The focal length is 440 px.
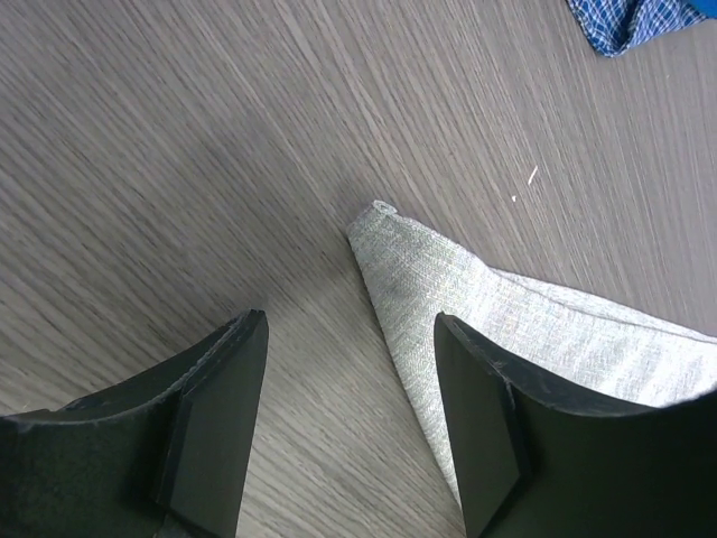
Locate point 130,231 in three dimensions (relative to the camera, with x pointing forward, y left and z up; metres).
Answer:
(0.129, 0.068, 0.012)

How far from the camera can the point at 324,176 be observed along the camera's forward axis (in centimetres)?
16.0

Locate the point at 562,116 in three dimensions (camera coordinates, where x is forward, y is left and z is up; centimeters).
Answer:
(23.0, -10.7, 8.2)

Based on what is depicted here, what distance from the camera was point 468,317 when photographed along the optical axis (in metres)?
0.217

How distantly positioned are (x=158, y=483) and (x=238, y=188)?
0.097 metres

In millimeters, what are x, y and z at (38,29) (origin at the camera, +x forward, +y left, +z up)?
(110, 81, 61)

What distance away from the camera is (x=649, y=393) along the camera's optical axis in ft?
1.153

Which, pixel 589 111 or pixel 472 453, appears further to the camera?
pixel 589 111

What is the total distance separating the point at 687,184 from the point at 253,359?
35.0 cm

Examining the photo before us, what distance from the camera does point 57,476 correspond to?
0.050 metres

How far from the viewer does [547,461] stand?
6.5cm

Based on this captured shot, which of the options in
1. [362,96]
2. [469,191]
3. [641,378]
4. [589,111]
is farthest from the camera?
[641,378]

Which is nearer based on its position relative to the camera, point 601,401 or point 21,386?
point 601,401

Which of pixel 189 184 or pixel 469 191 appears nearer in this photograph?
pixel 189 184

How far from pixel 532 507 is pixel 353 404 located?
12.0cm

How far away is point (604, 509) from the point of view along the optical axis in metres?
0.056

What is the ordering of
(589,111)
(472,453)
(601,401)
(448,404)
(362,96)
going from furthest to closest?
1. (589,111)
2. (362,96)
3. (448,404)
4. (472,453)
5. (601,401)

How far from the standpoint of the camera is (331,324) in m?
0.174

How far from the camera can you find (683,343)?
37.1cm

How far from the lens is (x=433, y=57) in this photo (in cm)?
17.7

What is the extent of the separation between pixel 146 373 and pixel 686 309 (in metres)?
0.420

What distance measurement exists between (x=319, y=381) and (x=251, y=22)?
12.9 cm

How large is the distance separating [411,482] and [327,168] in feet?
0.513
